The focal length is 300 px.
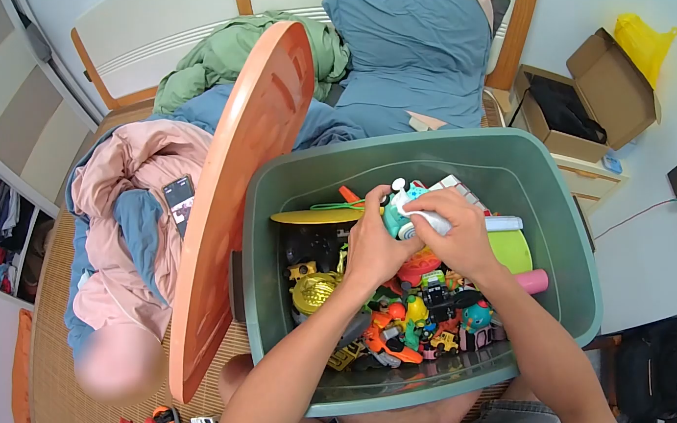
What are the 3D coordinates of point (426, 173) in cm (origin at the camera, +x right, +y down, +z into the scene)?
(16.3, -7.3, 54.7)

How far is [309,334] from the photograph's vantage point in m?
0.300

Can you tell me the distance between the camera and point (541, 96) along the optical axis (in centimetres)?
68.4

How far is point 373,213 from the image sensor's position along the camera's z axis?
378 mm

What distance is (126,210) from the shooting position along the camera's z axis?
0.534 meters

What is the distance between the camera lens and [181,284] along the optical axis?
266 millimetres

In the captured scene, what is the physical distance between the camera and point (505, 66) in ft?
2.420

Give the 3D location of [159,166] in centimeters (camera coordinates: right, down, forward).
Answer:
(-40.9, -11.1, 59.7)

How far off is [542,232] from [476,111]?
400 mm

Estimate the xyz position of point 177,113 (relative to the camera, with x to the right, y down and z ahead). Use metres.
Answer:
(-0.492, -0.306, 0.791)

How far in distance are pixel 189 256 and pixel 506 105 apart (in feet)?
2.989

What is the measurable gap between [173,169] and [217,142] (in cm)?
43.0

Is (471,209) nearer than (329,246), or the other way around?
(471,209)

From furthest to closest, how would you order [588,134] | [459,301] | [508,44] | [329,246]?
[508,44] → [588,134] → [329,246] → [459,301]

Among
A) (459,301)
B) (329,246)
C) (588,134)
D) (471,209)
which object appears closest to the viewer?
(471,209)

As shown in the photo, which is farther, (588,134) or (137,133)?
(588,134)

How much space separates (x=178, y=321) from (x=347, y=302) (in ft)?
0.617

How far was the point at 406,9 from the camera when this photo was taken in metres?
0.613

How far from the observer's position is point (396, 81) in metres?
0.715

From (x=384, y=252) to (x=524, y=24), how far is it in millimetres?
797

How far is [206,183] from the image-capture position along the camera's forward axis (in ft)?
0.832

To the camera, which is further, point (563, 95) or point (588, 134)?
point (563, 95)

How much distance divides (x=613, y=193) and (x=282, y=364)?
40.72 inches
